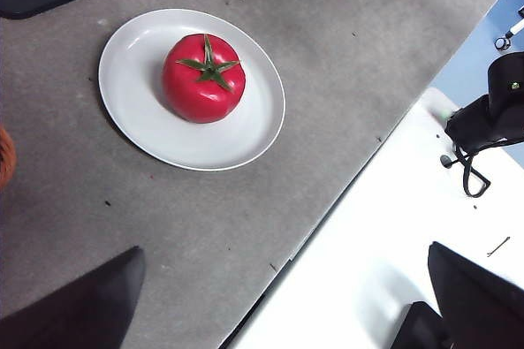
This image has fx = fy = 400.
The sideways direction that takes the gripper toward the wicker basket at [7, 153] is left.
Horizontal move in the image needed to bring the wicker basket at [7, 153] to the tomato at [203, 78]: right.
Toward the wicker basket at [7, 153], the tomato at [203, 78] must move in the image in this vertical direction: down.
